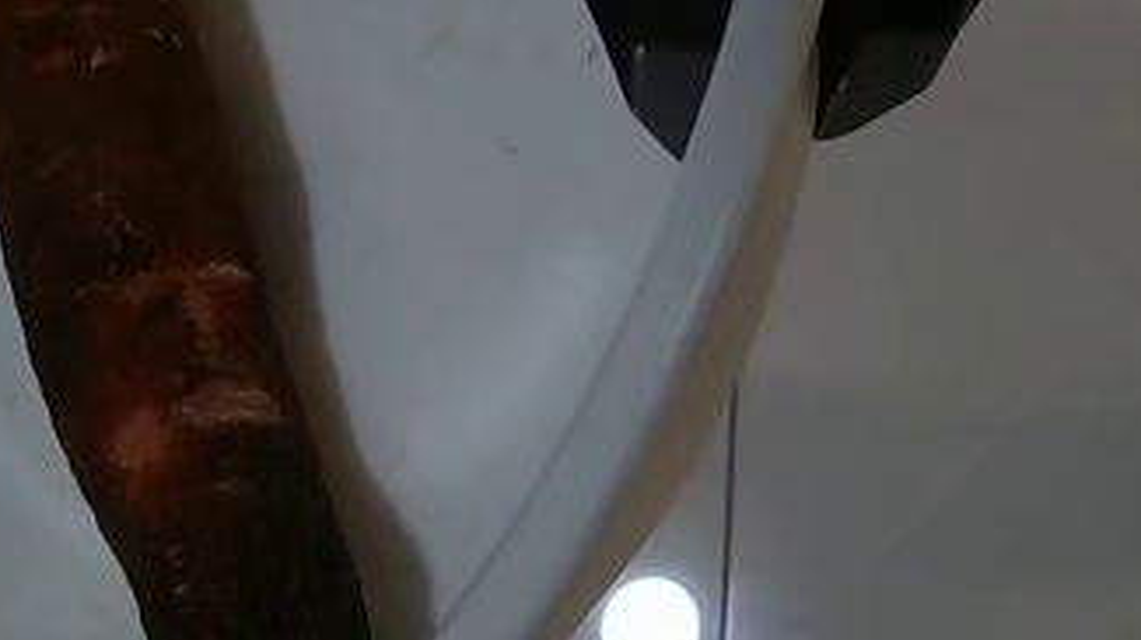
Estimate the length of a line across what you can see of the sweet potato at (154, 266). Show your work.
Real span ≈ 2.3 cm
Endpoints: (19, 310), (252, 235)
Span in the image = √((252 − 19)² + (310 − 235)²) = 245 px
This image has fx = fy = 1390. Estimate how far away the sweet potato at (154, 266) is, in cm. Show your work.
Distance = focal length × real span ÷ span in the image = 1390 × 2.3 ÷ 245 = 13.0 cm
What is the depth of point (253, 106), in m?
0.147
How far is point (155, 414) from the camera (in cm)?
11.8
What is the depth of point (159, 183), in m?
0.128
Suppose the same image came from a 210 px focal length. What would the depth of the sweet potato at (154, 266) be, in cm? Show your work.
Distance = focal length × real span ÷ span in the image = 210 × 2.3 ÷ 245 = 2.0 cm
